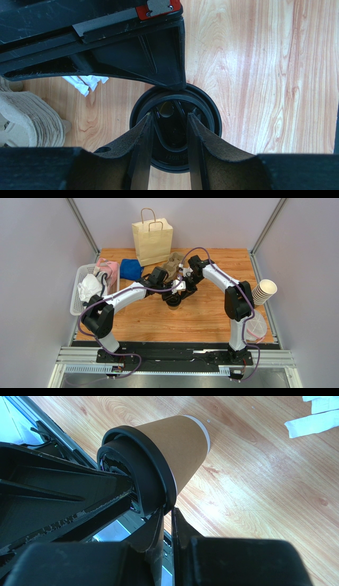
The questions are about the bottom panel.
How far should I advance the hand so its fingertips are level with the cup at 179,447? Around 4.1 cm forward.
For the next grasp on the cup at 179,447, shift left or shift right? The answer is right.
